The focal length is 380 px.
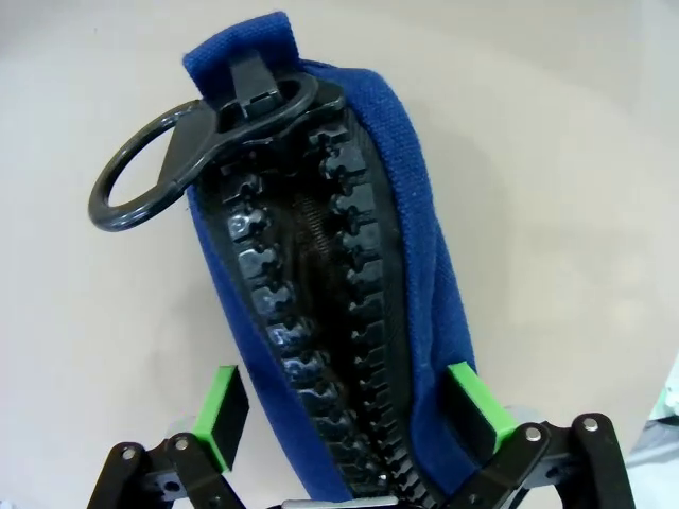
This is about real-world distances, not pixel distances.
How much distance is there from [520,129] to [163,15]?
177mm

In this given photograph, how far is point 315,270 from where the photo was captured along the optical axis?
0.078 m

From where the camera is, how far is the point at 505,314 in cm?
18.9

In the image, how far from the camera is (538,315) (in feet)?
0.632

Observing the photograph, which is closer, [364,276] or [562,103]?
[364,276]

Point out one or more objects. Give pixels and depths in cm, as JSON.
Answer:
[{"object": "pouch", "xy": [349, 256], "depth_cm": 7.6}]

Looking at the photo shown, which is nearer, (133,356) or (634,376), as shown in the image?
(133,356)

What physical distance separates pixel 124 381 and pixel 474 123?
21.9cm

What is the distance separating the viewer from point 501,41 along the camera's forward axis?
15.5 centimetres

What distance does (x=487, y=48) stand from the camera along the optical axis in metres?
0.155

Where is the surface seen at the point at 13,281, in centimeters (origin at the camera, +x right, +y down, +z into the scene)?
(-18.0, 1.2, 15.6)

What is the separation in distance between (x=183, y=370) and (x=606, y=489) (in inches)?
7.17

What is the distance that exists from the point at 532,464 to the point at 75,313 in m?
0.204

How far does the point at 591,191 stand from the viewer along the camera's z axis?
0.179m

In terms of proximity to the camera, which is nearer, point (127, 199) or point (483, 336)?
point (127, 199)

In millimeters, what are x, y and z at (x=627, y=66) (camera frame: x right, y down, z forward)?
(172, -117, 163)

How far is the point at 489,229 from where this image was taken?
17.7cm

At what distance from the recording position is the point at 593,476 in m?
0.067
